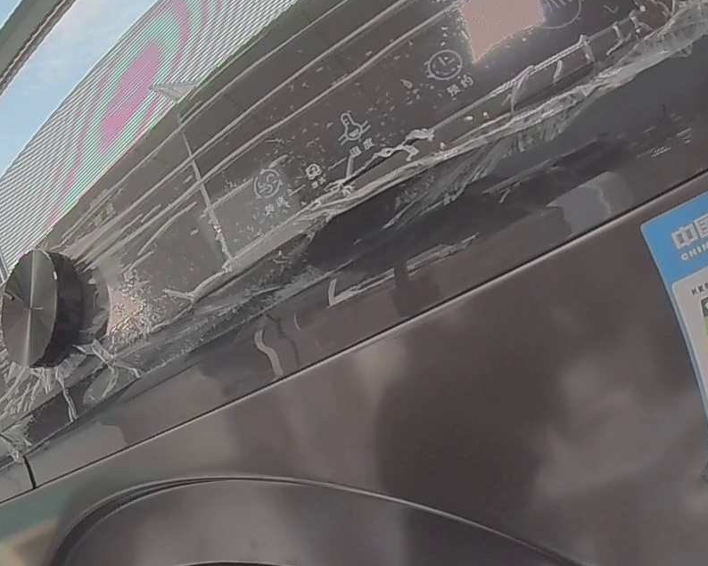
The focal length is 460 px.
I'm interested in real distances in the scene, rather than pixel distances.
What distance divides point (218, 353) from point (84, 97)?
1.36m

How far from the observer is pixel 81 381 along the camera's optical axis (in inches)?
7.32

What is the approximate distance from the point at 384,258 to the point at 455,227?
23mm

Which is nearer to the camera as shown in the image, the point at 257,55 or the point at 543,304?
the point at 543,304

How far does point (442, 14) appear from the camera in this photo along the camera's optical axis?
0.15 meters

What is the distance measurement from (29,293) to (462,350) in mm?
194

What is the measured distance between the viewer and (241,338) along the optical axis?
0.546 feet

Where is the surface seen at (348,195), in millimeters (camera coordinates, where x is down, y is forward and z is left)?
(-27, 148, 1)

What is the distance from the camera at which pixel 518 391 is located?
0.14 meters

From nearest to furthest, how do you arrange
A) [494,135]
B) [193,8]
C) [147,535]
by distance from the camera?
[494,135], [147,535], [193,8]

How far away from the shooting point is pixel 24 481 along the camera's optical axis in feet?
0.70

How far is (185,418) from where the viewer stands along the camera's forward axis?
0.580 ft

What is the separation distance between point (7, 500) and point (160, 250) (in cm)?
21.8

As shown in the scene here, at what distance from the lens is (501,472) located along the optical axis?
5.75 inches

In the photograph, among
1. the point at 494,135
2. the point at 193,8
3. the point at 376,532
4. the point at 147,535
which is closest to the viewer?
the point at 494,135

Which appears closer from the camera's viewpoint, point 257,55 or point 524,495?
point 524,495

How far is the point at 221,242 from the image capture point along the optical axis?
163 mm

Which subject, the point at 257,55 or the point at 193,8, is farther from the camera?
the point at 193,8

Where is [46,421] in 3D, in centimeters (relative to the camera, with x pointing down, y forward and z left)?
(7.0, 19.8, 15.9)

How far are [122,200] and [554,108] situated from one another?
166mm

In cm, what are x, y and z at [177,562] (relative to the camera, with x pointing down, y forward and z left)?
(14.2, 19.5, 8.3)

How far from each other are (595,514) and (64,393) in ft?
0.75

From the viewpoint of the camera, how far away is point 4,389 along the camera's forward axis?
0.681ft
